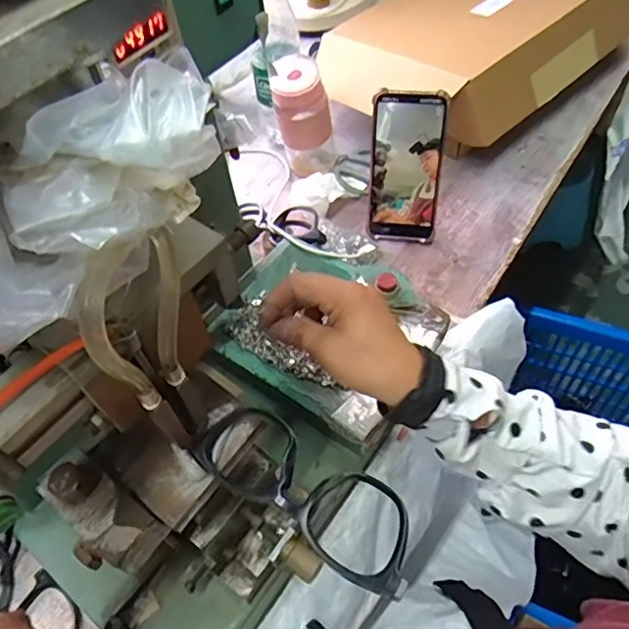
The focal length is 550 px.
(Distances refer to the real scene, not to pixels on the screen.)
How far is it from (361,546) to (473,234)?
37.4cm

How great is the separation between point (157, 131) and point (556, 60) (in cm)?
71.1

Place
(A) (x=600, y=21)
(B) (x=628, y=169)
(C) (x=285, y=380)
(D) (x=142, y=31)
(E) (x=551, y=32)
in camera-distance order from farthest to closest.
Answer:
(B) (x=628, y=169) → (A) (x=600, y=21) → (E) (x=551, y=32) → (C) (x=285, y=380) → (D) (x=142, y=31)

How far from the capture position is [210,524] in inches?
14.18

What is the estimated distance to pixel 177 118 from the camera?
0.151 meters

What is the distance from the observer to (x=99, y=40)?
156mm

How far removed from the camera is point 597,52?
76.1cm

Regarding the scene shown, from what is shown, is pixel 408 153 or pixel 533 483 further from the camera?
pixel 408 153

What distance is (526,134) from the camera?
2.445ft

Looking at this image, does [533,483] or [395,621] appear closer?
[533,483]

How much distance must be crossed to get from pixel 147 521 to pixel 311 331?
0.488ft

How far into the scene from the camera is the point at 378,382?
13.57 inches

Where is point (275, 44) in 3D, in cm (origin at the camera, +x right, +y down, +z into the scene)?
(-5.0, -35.2, 69.5)

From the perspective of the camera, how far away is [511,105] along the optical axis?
701 millimetres

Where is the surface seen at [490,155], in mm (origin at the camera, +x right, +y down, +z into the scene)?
(232, -211, 712)

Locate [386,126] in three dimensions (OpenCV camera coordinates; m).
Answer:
(0.078, -0.203, 0.580)

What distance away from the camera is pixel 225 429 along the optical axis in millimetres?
324

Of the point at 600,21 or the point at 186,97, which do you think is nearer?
the point at 186,97

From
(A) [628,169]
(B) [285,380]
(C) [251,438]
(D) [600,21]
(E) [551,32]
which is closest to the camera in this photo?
(C) [251,438]

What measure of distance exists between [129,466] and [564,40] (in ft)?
2.312

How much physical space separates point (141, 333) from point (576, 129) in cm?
73.1

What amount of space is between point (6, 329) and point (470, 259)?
1.807ft

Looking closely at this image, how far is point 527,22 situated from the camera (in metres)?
0.931
